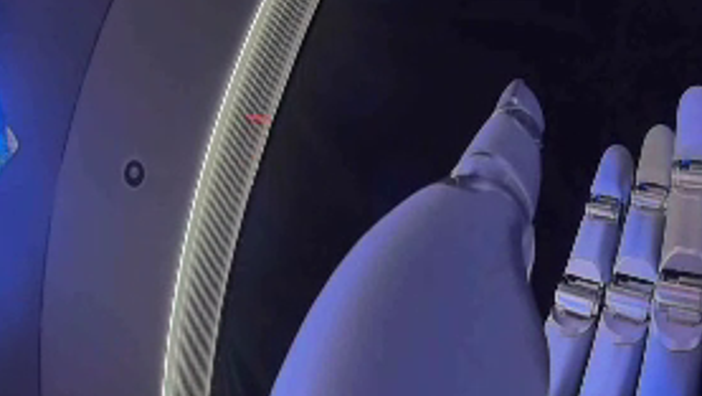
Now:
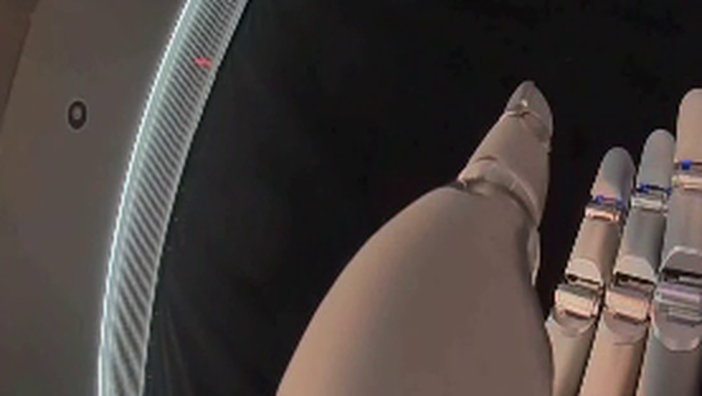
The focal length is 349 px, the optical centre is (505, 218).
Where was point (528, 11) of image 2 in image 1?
[581, 45]
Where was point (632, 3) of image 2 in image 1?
[686, 26]
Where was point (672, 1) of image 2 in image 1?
out of view
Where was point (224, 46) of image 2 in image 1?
[275, 102]
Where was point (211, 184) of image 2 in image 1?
[269, 237]
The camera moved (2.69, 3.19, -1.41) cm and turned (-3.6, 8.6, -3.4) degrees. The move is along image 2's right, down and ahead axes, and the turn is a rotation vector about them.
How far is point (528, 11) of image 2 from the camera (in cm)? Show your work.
In image 1: (581, 45)
Lens distortion: too large to triangulate
Estimated depth: about 74.9 cm
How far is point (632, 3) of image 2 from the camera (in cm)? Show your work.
In image 1: (686, 26)
Lens distortion: too large to triangulate
Estimated depth: about 70.3 cm
